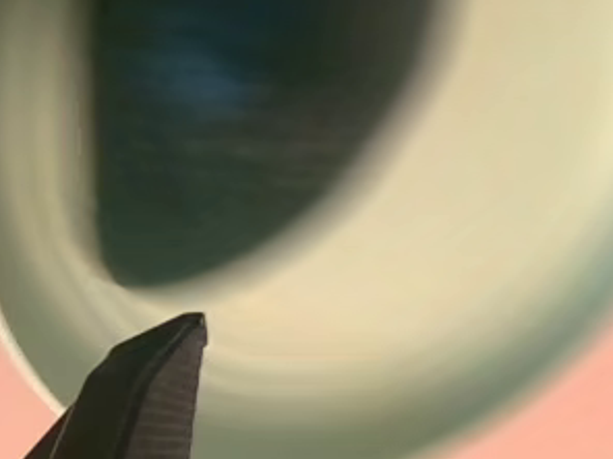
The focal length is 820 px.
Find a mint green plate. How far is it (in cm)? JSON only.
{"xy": [607, 108], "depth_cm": 22.9}
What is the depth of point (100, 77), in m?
0.160
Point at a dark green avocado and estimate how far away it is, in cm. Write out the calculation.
Location: (255, 25)
Edge pixels: (92, 46), (421, 46)
Size in the image = 421 - 92 = 329 px
Actual size ≈ 7.3 cm
Depth = focal length × actual size / size in the image = 820 × 7.3 / 329 = 18.2 cm
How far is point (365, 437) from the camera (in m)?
0.241
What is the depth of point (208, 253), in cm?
19.3
